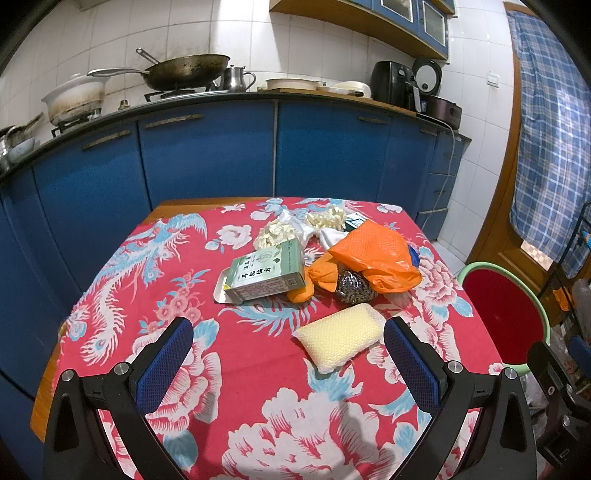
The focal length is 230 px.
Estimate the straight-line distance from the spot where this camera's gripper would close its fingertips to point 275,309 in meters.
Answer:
0.124

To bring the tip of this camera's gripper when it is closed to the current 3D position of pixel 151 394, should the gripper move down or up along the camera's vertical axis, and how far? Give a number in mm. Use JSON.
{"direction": "down", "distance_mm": 18}

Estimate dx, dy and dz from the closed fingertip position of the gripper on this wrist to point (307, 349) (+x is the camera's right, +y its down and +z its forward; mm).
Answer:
(16, 55, 68)

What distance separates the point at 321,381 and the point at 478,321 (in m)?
0.230

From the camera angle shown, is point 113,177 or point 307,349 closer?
point 307,349

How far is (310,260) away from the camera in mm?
322

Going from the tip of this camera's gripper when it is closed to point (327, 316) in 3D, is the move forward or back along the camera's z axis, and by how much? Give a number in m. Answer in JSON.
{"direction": "forward", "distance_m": 0.095}

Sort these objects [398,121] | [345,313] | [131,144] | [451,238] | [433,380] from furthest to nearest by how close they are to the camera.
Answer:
[451,238], [398,121], [131,144], [345,313], [433,380]

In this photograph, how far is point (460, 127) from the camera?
0.991 metres

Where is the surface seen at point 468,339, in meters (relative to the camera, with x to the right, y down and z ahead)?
(0.217, 0.106, 0.201)

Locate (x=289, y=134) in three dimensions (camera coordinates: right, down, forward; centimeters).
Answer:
(-0.3, -35.3, 61.6)

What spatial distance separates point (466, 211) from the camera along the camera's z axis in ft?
3.784

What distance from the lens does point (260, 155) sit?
62.0cm

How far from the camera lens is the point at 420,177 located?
3.205 feet

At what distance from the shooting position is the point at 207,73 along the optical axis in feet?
1.784

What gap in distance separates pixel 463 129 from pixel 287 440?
5.477 feet

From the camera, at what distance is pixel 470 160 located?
1.019 metres

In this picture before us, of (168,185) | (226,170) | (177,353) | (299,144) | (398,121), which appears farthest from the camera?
(398,121)

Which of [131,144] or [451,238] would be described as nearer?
[131,144]

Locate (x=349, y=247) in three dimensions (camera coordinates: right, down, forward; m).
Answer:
(0.064, -0.006, 0.244)

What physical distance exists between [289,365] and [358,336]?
0.070 meters

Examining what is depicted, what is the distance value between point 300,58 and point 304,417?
4.403ft

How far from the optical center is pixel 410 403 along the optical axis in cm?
15.4

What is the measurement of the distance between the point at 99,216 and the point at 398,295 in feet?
2.407

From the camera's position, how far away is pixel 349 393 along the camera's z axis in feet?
0.557

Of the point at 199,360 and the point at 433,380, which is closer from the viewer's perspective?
the point at 433,380

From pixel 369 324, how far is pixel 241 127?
22.61 inches
